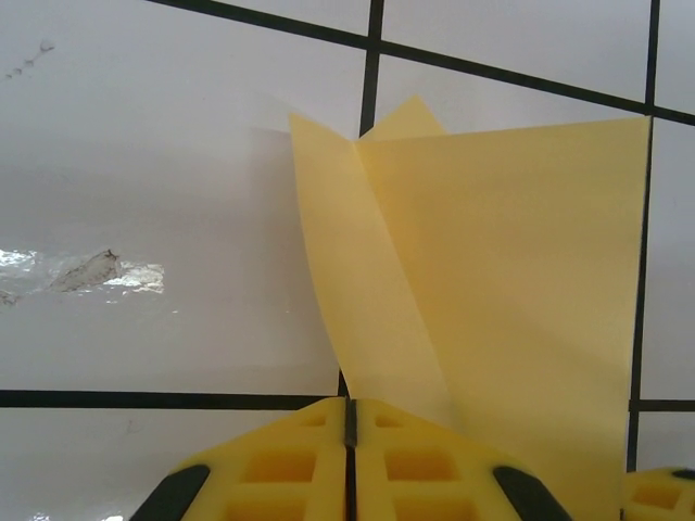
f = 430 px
Query: Checking: how far is pixel (x=34, y=128) from the counter seen at (x=141, y=163)?
Result: 2.4 cm
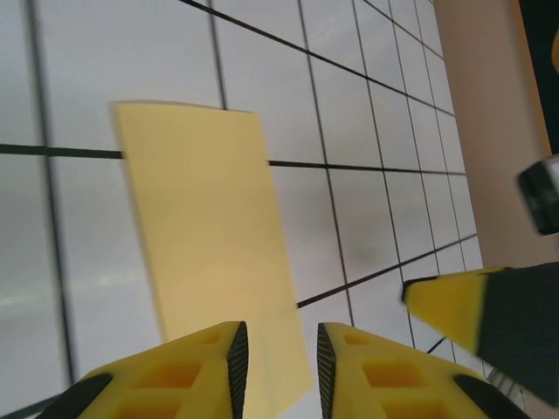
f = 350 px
Query: Checking: how far is the paper seen at (x=201, y=235) from pixel (x=24, y=97)?
Result: 10.0 cm
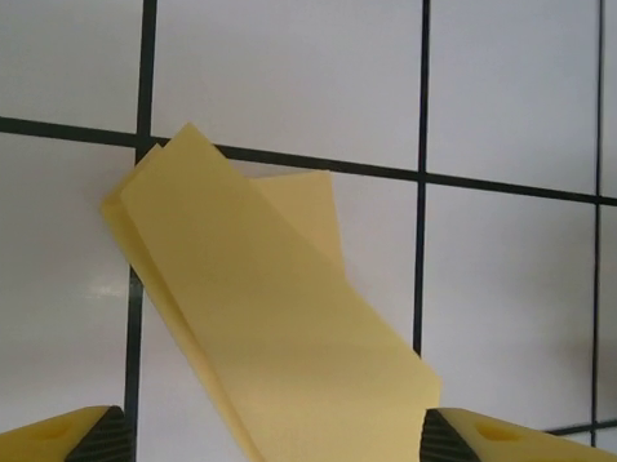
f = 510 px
Query: Checking: how far is pixel (x=509, y=329) from the plane seen at (x=270, y=345)?
Result: 10.6 cm
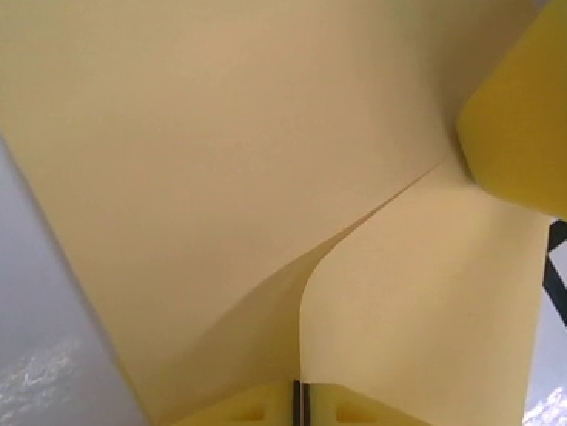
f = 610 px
Query: Checking: how far is pixel (x=46, y=141) from the paper seen at (x=204, y=81)?
Result: 2.6 cm
